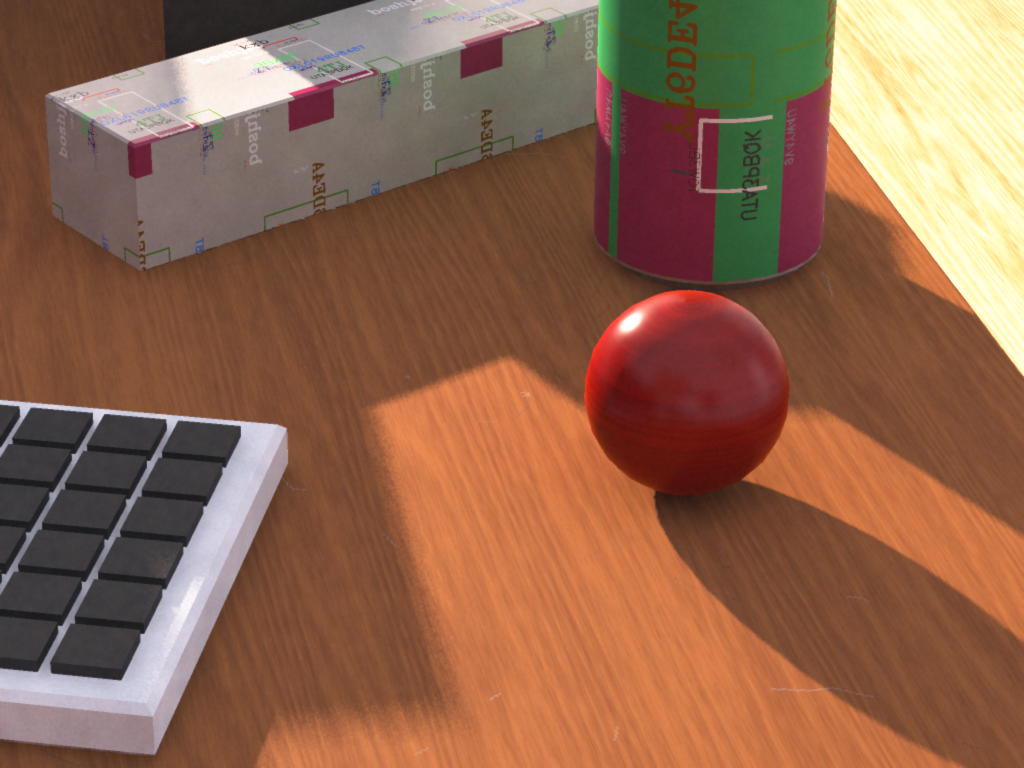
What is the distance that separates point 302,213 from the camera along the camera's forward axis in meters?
0.938

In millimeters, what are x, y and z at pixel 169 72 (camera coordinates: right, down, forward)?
(-100, -91, 935)

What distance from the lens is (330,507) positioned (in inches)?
31.27

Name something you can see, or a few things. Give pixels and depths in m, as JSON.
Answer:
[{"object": "box", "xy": [313, 118], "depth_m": 0.927}]

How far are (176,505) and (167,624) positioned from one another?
0.048 metres

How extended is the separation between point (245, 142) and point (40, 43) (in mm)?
170

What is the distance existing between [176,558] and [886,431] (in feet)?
0.652

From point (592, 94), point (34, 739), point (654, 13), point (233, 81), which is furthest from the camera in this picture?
point (592, 94)

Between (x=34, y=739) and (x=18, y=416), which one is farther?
(x=18, y=416)

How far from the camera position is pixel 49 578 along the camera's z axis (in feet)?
2.401

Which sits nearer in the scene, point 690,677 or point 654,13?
point 690,677

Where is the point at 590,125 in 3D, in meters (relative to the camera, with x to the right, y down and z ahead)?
(0.025, -0.081, 1.002)

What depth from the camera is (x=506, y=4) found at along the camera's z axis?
0.984 m

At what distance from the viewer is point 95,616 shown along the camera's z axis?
0.718 m

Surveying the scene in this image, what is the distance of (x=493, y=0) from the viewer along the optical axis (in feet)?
3.238

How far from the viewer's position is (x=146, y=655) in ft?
2.328

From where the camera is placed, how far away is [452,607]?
0.754 meters

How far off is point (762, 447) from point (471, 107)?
8.68 inches
